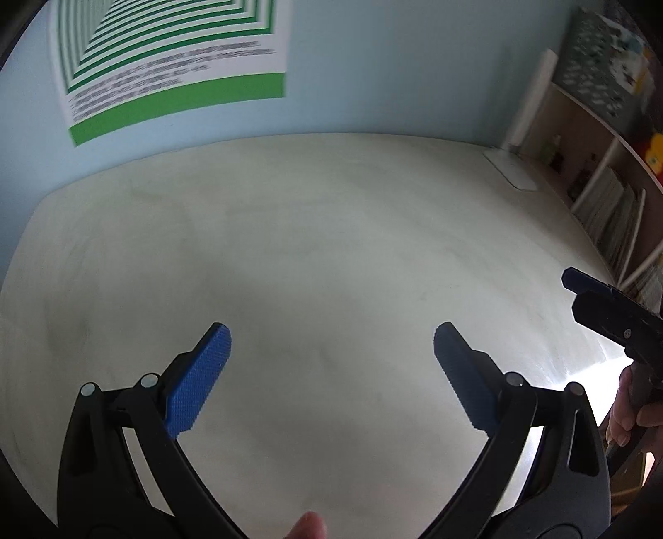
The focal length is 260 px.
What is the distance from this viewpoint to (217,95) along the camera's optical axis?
0.35 m

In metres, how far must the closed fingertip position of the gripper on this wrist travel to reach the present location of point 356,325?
0.12

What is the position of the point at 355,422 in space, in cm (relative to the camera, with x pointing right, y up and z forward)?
(2.0, -14.2, 19.0)

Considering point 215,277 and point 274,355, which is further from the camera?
point 215,277

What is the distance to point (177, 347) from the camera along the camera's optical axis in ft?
0.68

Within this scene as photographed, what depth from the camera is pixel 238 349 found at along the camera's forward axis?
0.22m

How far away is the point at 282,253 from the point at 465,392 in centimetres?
24.6

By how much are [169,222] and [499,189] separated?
604 mm

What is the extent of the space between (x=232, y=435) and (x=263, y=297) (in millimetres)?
142

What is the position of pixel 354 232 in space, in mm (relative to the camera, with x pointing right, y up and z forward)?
(27, 34, 319)

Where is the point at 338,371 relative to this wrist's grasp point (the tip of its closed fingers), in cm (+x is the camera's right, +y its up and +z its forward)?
(0.5, -6.7, 8.6)

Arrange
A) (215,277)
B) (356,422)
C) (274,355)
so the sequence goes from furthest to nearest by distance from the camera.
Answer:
1. (215,277)
2. (274,355)
3. (356,422)

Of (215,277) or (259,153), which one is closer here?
(215,277)

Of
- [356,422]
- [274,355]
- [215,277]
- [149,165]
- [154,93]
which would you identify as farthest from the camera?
[149,165]

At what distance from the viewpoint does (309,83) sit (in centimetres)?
37.8

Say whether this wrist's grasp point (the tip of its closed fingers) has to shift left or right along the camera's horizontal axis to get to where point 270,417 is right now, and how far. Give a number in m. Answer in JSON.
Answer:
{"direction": "left", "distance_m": 0.054}

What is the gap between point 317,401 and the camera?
19.9 centimetres

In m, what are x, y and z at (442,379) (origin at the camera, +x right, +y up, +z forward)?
(0.109, -0.119, 0.217)

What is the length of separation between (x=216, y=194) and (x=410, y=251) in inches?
11.13

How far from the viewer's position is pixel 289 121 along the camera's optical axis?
1.416 feet

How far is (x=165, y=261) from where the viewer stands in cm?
26.5

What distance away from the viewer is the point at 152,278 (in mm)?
248

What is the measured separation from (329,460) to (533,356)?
26.9 cm

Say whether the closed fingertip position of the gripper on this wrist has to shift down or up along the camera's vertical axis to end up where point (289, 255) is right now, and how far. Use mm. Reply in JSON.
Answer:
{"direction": "up", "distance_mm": 40}

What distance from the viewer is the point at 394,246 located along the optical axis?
313 mm

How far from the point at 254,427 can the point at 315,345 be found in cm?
9.7
